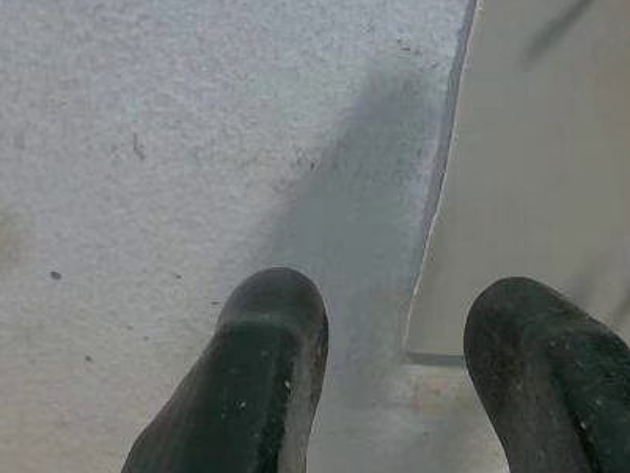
Prompt: how far is the point at (325, 41) from the point at (109, 73) in real life
Response: 2.4 inches

Prompt: Going by depth from the camera, is the point at (577, 368) the nearer one relative to the point at (325, 41)? Write 1 for yes and 0 for no.
Response: 1

Prompt: camera to the point at (167, 360) distance pls
Response: 8.9 inches

Prompt: Distance of the point at (77, 412) from the lens?
Response: 9.2 inches

Prompt: Give me the range from the camera to the point at (514, 217).
Response: 8.1 inches

Prompt: The point at (242, 349) or the point at (109, 73), farther from camera?
Response: the point at (109, 73)

